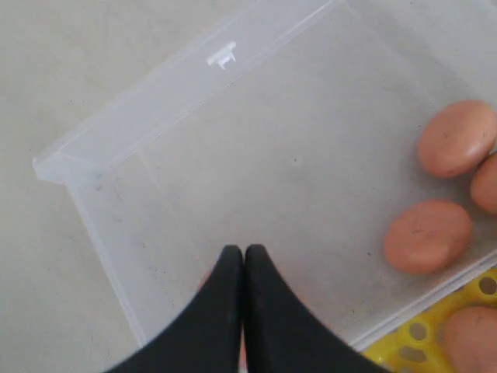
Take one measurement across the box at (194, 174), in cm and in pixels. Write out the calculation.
Physical size ≈ 30.4 cm
Edges: (37, 174), (426, 174)
Apparent size = 426 - 37 = 389 px
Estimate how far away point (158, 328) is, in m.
0.298
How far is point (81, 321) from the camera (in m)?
0.337
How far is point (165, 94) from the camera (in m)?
0.331
